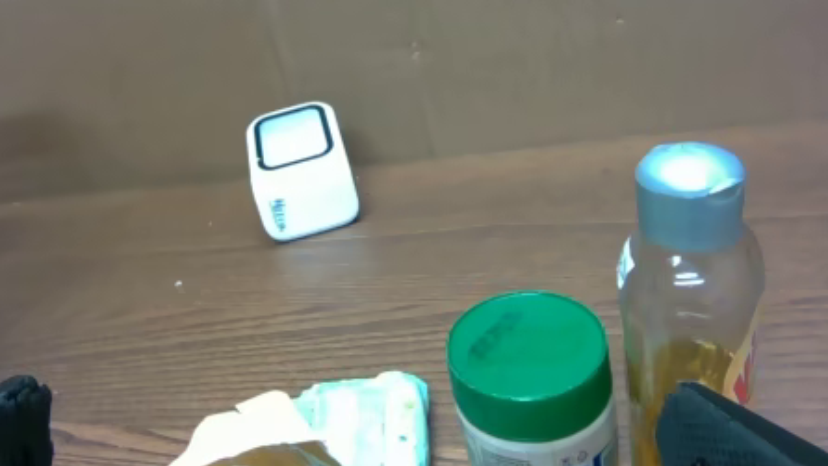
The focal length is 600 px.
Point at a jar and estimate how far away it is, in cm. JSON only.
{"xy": [530, 349], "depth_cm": 24.1}
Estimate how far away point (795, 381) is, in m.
0.294
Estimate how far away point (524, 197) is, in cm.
52.4
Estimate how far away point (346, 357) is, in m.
0.390
